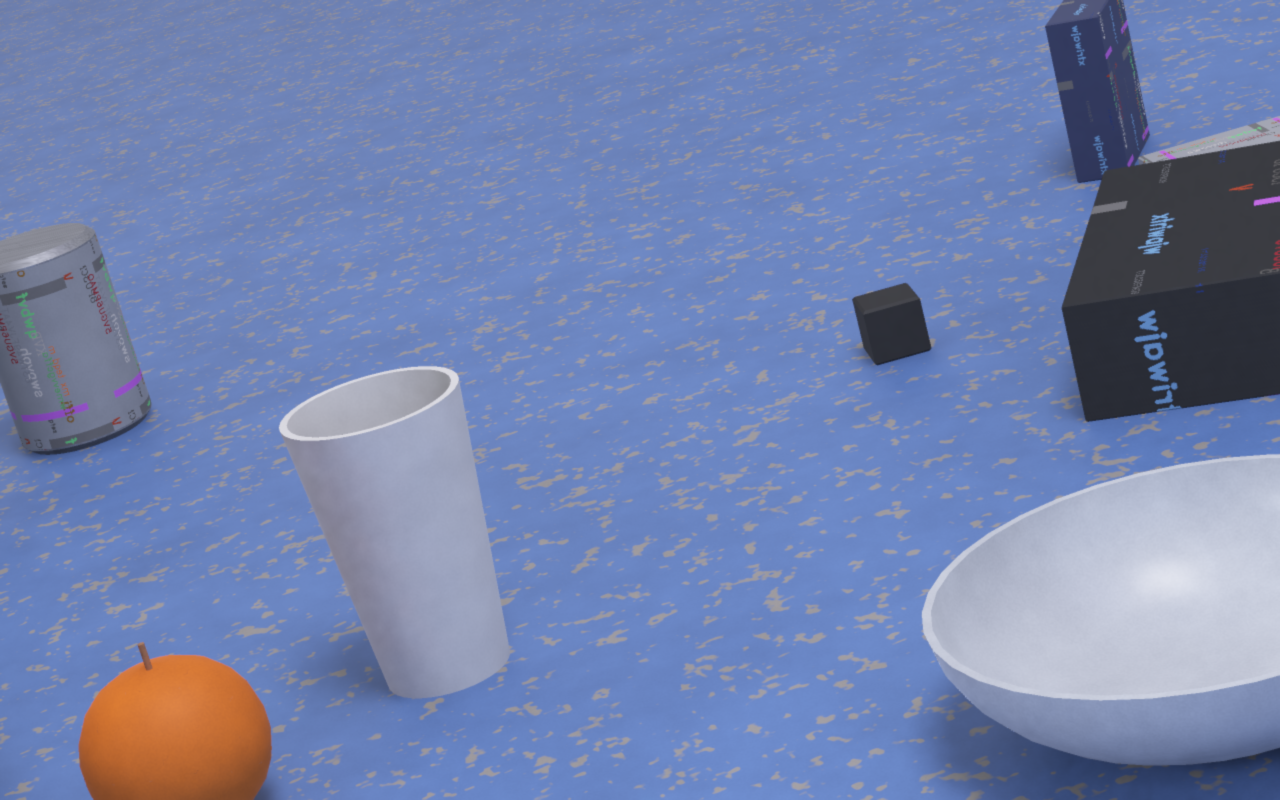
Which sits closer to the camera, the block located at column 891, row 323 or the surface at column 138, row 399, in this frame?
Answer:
block located at column 891, row 323
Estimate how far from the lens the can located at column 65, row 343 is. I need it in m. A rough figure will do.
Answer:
1.5
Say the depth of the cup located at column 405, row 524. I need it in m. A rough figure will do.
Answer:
1.0
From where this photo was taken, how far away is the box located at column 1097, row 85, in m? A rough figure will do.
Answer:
1.5
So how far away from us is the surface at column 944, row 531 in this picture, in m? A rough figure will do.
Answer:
1.1
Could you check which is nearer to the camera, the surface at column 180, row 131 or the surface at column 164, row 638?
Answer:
surface at column 164, row 638
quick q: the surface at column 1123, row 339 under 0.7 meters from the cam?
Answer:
no
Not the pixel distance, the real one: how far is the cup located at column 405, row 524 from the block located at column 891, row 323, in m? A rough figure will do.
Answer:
0.3
